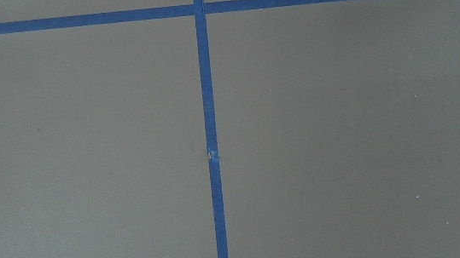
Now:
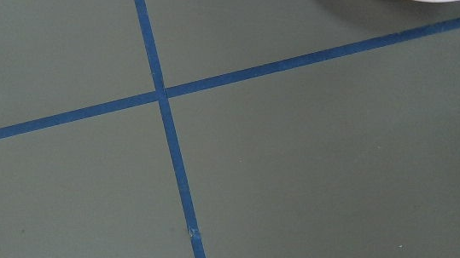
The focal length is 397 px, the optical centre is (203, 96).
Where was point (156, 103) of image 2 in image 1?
[192, 17]
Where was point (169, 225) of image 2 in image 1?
[189, 144]
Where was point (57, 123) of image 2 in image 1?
[86, 23]
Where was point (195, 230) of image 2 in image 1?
[214, 152]
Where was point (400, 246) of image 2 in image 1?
[417, 197]
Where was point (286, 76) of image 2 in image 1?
[333, 8]
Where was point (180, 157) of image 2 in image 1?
[209, 78]
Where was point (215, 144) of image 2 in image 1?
[248, 69]
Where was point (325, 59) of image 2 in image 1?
out of view
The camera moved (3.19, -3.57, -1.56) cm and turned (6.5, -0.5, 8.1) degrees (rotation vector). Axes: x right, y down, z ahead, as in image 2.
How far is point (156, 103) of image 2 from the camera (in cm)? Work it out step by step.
Match in image 1: (192, 17)
Lens distortion: small
Without the rotation = (192, 17) rotated by (-6.5, 0.5, -8.1) degrees = (188, 65)
Shift in y = 65 − 103 = -38 px
Pixels from centre = 65 − 96 = -31 px
Depth = (focal length × move down − pixels from centre × move ahead) / shift = (397 × (-3.57) − (-31) × (-1.56)) / (-38) = (-1417.29 − 48.36) / (-38) = -1465.65 / (-38) = 38.6 cm
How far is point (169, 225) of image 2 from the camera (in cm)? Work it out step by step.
Match in image 1: (189, 144)
Lens distortion: small
Without the rotation = (189, 144) rotated by (-6.5, 0.5, -8.1) degrees = (202, 192)
Shift in x = 202 − 169 = 33 px
Pixels from centre = 202 − 203 = -1 px
Depth = (focal length × move right − pixels from centre × move ahead) / shift = (397 × 3.19 − (-1) × (-1.56)) / 33 = (1266.43 − 1.56) / 33 = 1264.87 / 33 = 38.3 cm
